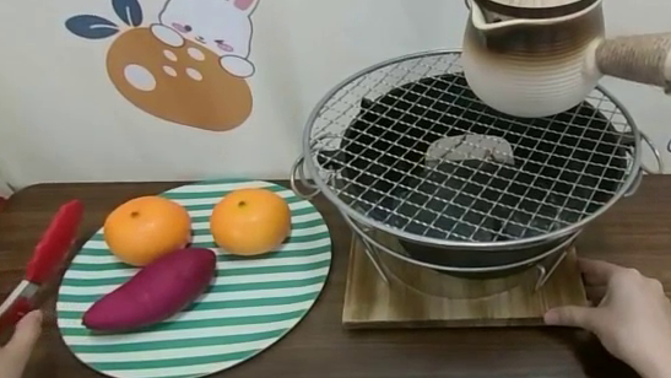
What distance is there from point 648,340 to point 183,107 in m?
0.469

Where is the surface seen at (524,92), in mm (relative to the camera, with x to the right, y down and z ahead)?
(142, -81, 413)

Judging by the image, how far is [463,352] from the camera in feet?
1.591

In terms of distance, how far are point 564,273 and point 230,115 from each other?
14.06 inches

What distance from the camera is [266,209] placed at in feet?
1.868

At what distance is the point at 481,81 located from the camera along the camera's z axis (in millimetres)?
433

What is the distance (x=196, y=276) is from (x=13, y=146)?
28.9 cm

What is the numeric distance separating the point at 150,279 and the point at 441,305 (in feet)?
0.826

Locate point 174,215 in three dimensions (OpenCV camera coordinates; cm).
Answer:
(-15.2, 2.8, 59.7)

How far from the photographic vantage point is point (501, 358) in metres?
0.476

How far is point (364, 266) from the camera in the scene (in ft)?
1.736

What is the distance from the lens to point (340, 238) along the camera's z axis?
1.919 ft

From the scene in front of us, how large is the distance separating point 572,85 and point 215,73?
316 mm

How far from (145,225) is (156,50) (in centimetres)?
17.7

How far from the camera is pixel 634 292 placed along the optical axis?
40.4 cm

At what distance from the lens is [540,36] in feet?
1.306

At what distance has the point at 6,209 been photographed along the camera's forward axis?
0.704 metres

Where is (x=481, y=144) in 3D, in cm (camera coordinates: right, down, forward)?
(11.4, -3.9, 43.4)
